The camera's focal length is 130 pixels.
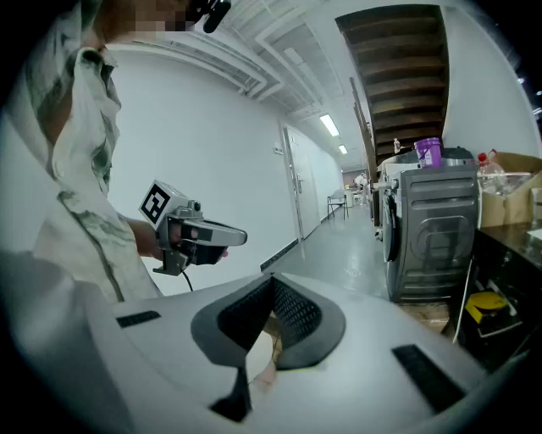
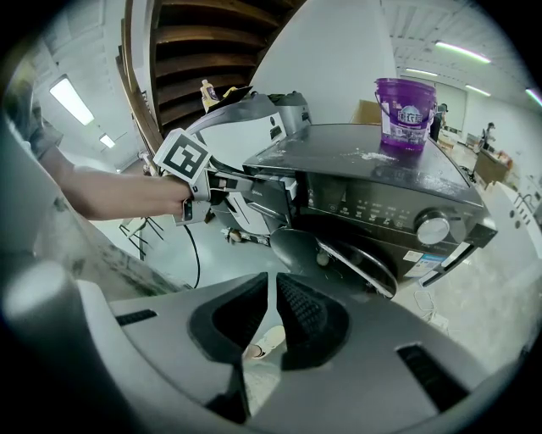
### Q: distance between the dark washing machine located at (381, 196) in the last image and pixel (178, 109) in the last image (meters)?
1.91 meters

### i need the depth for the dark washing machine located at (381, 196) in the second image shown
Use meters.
0.19 meters

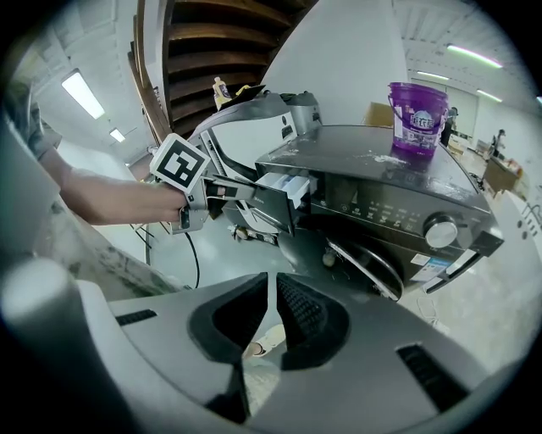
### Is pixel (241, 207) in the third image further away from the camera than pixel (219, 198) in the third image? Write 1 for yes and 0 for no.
1

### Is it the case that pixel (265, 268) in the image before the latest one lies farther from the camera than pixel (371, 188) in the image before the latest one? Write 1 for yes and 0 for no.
1

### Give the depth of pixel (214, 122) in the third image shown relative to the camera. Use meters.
0.57 meters

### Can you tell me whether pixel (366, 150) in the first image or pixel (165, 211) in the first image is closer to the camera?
Pixel (165, 211) in the first image

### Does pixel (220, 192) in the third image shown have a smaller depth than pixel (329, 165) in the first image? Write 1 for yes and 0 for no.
1

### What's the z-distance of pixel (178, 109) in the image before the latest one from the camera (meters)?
1.03 meters

